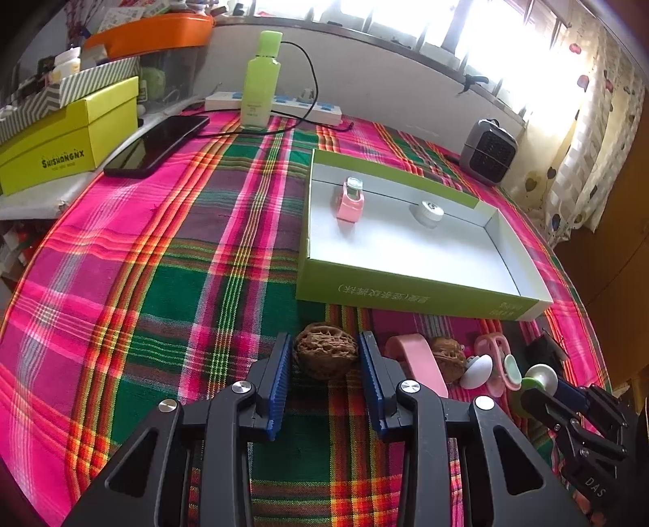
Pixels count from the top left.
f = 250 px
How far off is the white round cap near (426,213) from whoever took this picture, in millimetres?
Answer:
226
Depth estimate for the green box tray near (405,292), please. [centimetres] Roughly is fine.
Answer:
14
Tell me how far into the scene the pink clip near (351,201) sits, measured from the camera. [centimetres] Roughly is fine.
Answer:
19
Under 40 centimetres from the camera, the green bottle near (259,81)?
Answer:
Yes.
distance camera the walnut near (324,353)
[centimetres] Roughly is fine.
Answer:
11
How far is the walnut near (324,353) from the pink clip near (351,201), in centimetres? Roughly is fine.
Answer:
13
